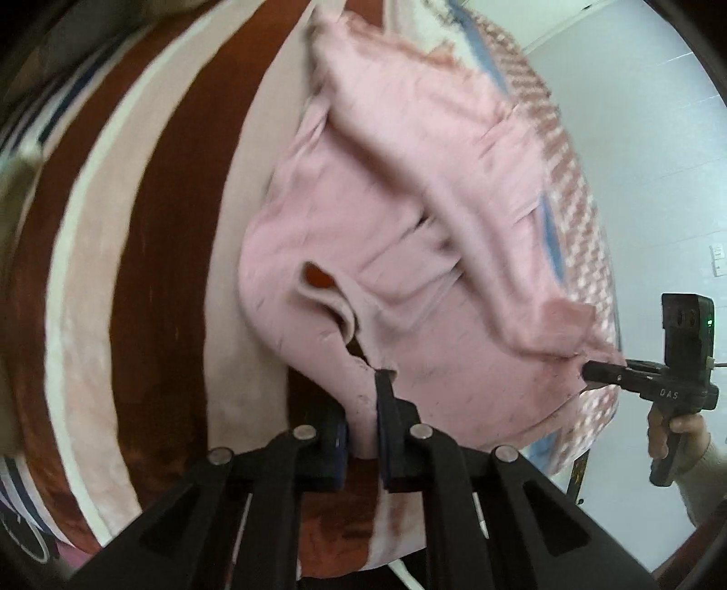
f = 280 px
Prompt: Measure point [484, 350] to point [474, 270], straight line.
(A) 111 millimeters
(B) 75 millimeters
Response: B

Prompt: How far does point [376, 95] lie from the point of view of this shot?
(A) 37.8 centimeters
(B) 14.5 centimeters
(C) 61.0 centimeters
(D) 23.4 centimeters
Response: D

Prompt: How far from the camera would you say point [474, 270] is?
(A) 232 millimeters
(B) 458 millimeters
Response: A

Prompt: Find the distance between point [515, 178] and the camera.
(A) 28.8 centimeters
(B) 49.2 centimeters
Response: A

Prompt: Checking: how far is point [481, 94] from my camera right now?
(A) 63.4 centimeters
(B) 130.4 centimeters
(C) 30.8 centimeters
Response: C

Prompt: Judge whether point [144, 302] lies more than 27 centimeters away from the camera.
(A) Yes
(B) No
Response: B

